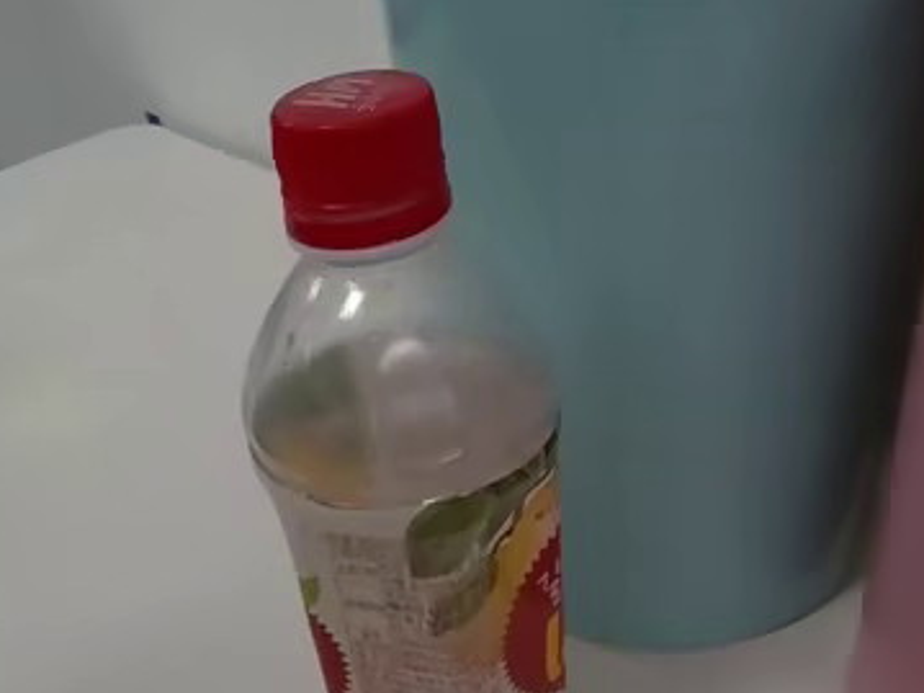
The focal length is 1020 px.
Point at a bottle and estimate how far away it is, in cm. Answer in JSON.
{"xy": [413, 490], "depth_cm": 19.5}
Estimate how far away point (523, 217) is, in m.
0.255
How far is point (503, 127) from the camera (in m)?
0.242
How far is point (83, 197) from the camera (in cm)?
73.2
